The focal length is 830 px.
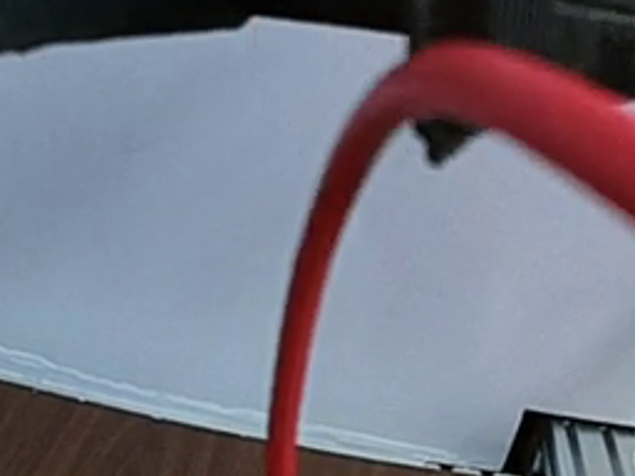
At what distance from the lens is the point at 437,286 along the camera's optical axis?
1.815ft

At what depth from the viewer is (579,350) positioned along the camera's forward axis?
56.8 cm

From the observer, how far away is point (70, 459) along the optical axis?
0.490 m

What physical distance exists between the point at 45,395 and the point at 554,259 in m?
0.352

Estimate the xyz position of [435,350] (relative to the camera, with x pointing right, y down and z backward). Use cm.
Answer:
(8.2, 7.8, -57.4)

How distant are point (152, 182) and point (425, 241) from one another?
182mm

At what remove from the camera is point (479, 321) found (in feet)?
1.844

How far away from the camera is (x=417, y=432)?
23.88 inches

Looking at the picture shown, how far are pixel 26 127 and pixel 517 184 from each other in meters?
0.323

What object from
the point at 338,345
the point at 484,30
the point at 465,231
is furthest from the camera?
the point at 338,345

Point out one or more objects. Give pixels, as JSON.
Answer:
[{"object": "thin red cable", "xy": [288, 392]}]

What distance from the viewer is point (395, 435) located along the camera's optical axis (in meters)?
0.609

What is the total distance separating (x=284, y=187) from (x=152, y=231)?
96 millimetres

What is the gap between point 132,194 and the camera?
0.543m

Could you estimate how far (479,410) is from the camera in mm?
594

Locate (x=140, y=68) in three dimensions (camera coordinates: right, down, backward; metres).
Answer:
(-0.111, -0.106, -0.506)

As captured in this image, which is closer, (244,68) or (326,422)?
(244,68)

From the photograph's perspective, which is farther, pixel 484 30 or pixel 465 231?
pixel 465 231
